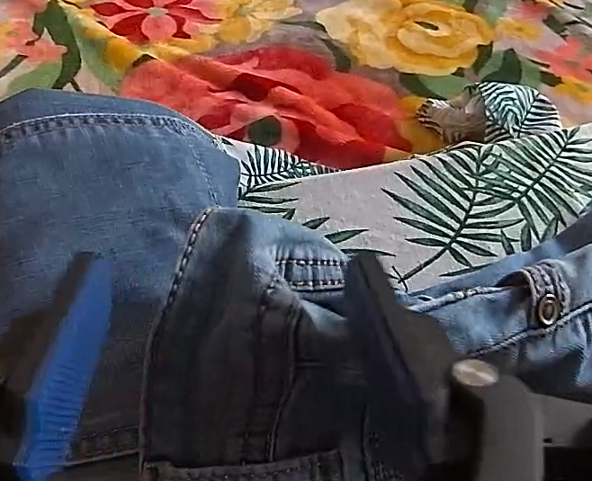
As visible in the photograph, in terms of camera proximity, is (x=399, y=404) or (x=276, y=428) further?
(x=276, y=428)

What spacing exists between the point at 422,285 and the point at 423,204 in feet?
0.164

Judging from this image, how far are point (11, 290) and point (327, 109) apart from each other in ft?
1.980

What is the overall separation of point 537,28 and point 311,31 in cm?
41.9

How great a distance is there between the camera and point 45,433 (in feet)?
0.246

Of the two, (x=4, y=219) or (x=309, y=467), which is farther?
(x=4, y=219)

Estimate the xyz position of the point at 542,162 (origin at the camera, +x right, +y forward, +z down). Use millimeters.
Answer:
(149, 310, -41)

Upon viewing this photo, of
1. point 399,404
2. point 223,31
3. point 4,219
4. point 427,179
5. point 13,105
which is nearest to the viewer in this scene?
point 399,404

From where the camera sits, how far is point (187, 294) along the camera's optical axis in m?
0.144

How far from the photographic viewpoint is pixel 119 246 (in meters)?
0.195

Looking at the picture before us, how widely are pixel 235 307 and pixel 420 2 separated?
0.937 m

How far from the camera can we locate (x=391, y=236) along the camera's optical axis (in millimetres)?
277

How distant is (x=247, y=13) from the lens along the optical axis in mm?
893

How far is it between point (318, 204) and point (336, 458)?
16.1 cm

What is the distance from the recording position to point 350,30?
863 millimetres

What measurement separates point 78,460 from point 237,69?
0.698m

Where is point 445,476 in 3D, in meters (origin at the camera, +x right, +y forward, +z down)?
(0.022, 0.072, 0.034)

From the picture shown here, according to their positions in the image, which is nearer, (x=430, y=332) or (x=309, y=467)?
(x=430, y=332)

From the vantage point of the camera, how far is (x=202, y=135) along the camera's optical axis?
25.5cm

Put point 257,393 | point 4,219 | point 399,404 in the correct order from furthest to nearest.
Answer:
point 4,219 > point 257,393 > point 399,404

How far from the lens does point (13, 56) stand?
721 mm

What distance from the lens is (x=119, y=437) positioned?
0.518 feet

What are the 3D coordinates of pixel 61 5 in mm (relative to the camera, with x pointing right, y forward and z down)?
(-395, 823, -389)
